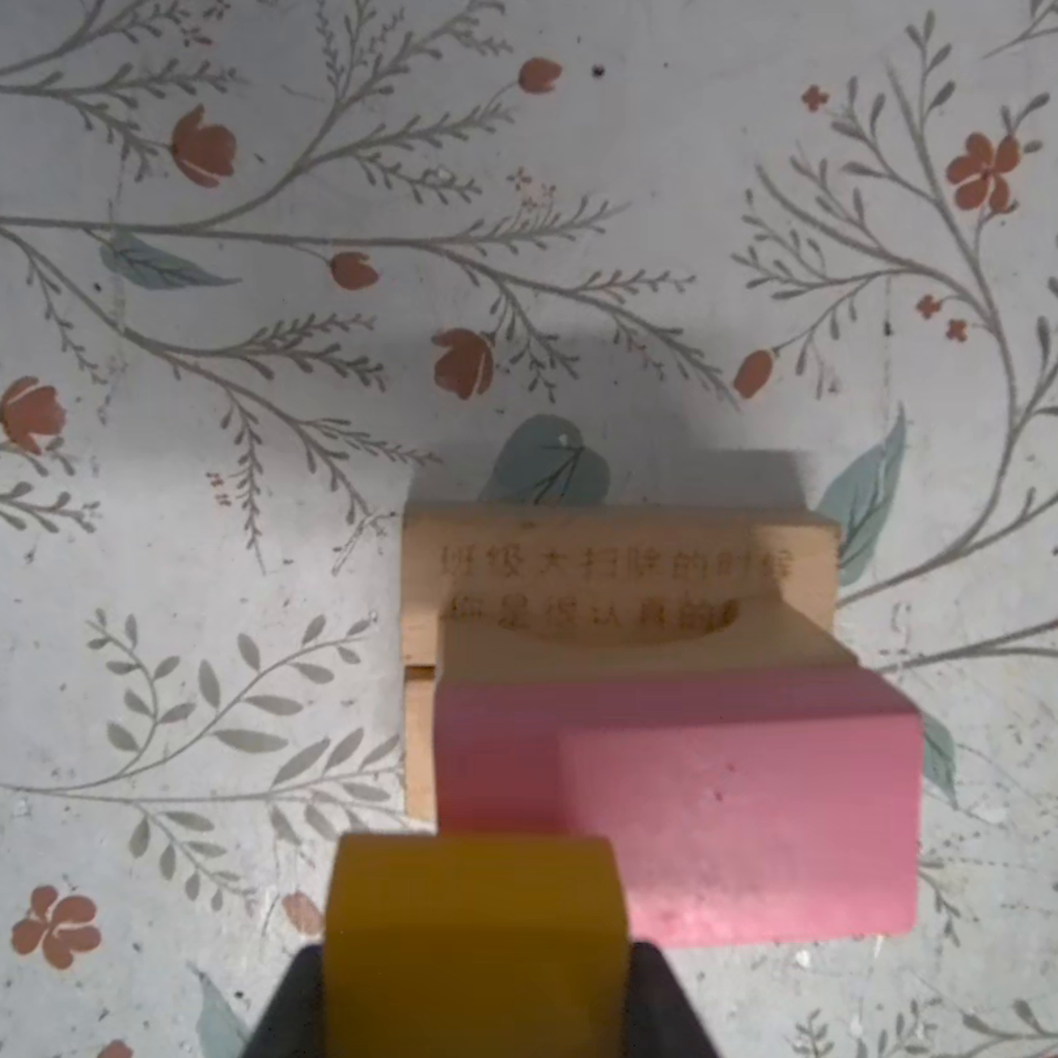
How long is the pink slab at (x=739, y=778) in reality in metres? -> 0.059 m
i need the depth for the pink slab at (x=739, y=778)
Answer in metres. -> 0.107 m
